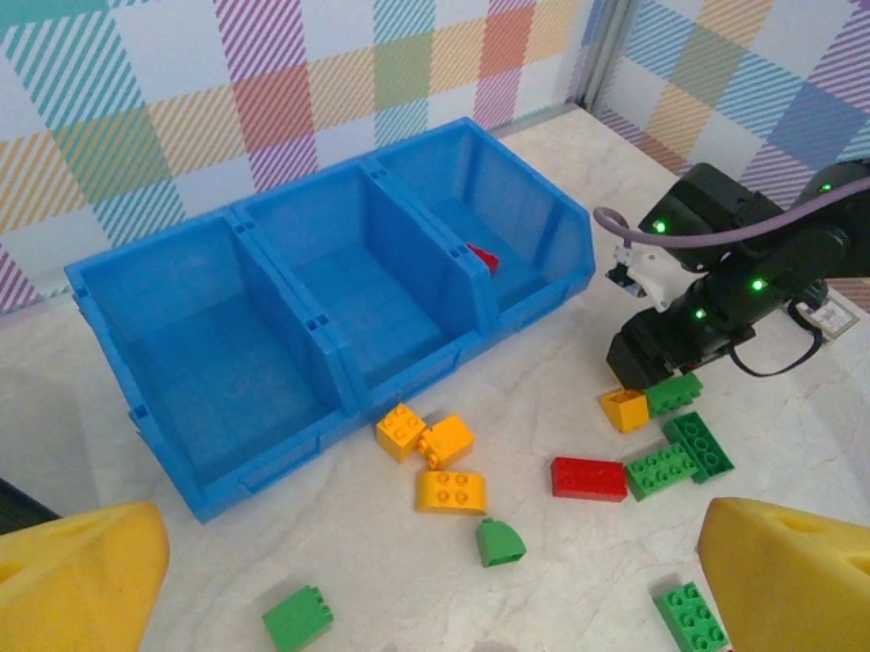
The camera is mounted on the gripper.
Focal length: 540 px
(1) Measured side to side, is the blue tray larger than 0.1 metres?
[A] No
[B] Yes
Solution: B
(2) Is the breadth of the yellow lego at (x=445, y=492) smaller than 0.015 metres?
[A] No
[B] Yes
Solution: A
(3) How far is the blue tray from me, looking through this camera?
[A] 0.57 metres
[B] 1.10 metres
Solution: A
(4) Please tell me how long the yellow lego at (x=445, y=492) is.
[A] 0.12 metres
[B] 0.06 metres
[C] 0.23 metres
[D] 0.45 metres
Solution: B
